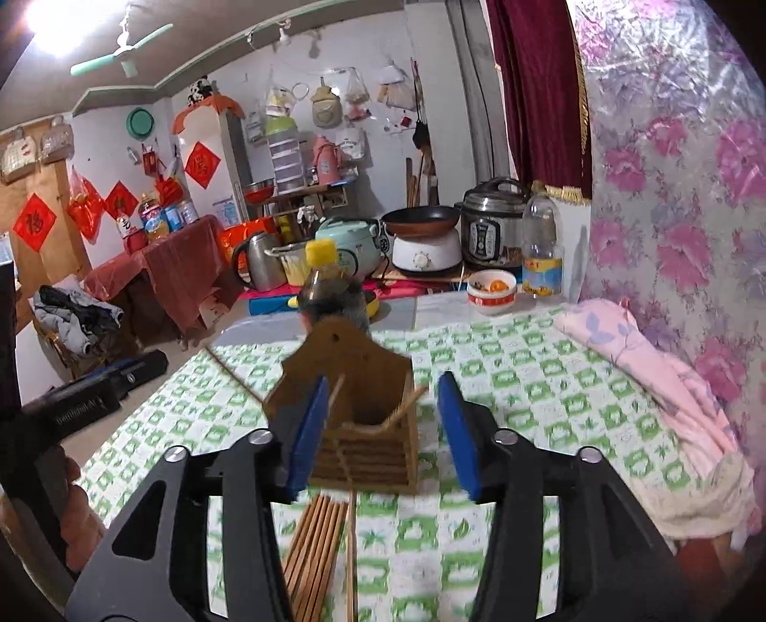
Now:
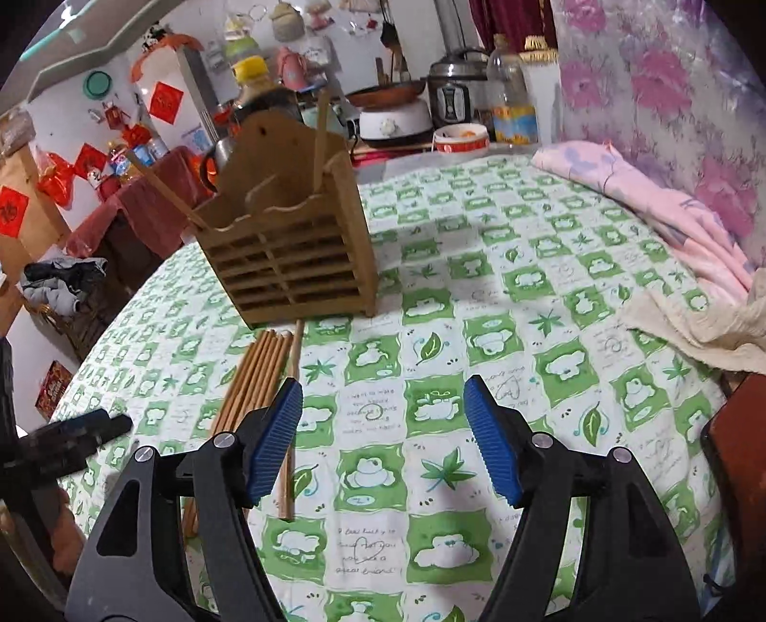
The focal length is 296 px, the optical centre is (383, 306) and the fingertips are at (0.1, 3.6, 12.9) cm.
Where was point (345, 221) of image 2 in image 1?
[409, 441]
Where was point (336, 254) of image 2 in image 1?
[396, 462]
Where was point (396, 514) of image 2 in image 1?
out of view
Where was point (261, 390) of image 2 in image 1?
[324, 549]
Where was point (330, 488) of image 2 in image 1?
[385, 620]
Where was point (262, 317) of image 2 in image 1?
[317, 483]
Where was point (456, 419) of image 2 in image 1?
[475, 580]
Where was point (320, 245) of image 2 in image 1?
[384, 454]
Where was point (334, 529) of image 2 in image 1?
out of view
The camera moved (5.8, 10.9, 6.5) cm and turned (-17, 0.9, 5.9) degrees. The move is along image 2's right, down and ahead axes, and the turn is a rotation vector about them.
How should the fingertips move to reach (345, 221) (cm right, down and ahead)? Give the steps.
Match in image 1: (409, 441)
Lens distortion: too large to triangulate
Estimated depth ≈ 21.2 cm
Right of the camera ≈ -2.8 cm
Down from the camera ≈ -6.3 cm
Offset = (right, down, depth) - fingertips = (-2.8, -6.3, 21.2) - (0.1, 3.6, 12.9) = (-2.9, -9.9, 8.3) cm
Between the fingers? no
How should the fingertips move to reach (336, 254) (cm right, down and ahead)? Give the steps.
Match in image 1: (396, 462)
Lens distortion: too large to triangulate
Estimated depth ≈ 23.2 cm
Right of the camera ≈ -3.8 cm
Down from the camera ≈ -4.2 cm
Offset = (right, down, depth) - fingertips = (-3.8, -4.2, 23.2) - (0.1, 3.6, 12.9) = (-3.9, -7.8, 10.3) cm
Between the fingers? no
